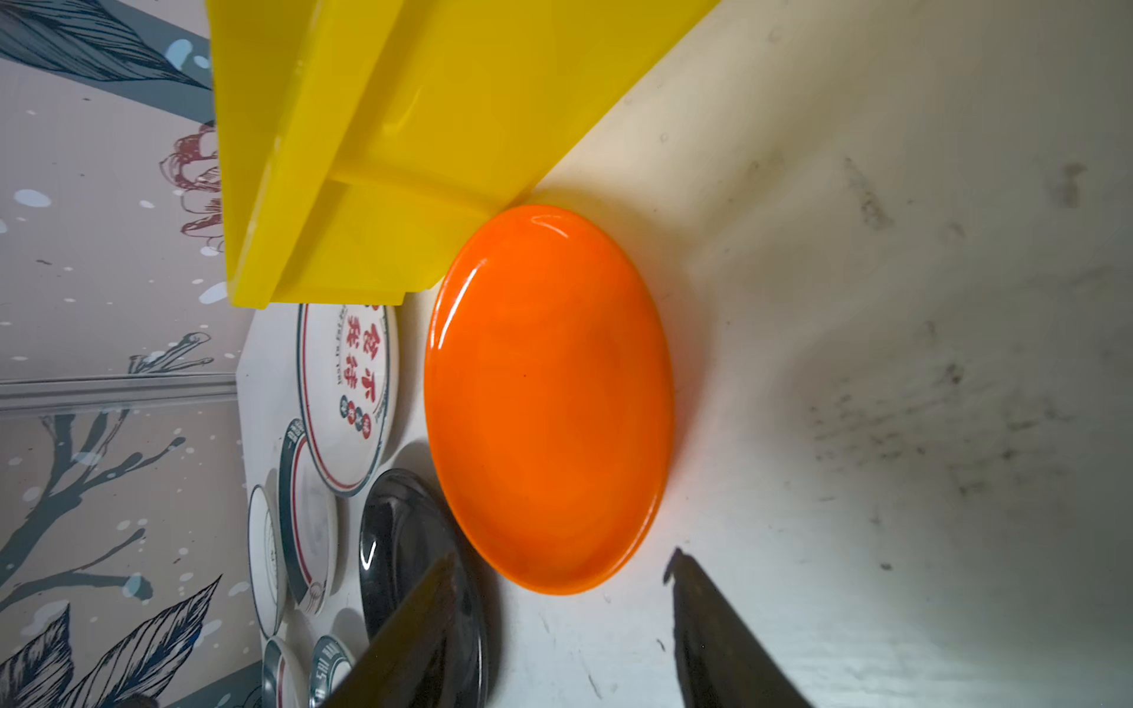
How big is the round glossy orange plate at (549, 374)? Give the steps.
True size: about 14.4 cm
Opposite edges: (548, 206), (548, 593)
Size in the image = 593 - 206 = 387 px
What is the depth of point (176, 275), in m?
0.537
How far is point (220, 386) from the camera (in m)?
0.763
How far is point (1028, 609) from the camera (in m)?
0.085
